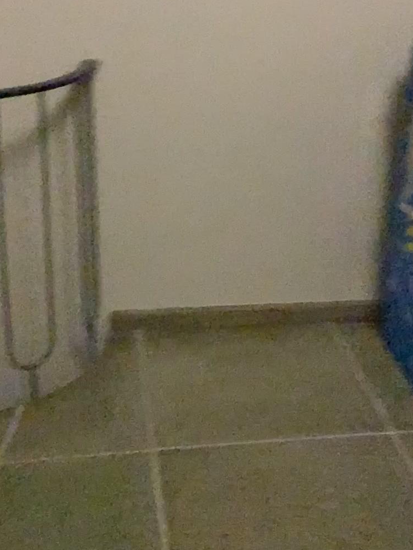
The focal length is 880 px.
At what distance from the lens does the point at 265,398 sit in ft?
8.66

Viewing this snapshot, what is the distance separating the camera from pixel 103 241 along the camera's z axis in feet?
9.54

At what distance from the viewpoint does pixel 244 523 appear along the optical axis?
6.97ft

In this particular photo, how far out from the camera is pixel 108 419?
101 inches

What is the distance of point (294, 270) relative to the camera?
300 cm

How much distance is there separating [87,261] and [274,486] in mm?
1033

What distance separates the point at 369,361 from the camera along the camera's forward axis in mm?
2865

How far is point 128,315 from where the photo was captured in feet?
9.94

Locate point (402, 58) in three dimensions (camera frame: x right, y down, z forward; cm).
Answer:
(63, -70, 280)

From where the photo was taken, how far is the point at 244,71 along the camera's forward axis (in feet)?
8.95

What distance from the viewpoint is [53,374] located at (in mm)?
2894

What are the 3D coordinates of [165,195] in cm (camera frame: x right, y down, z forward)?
(-13, -26, 286)

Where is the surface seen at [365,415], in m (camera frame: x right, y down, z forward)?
(0.46, 0.41, 2.56)
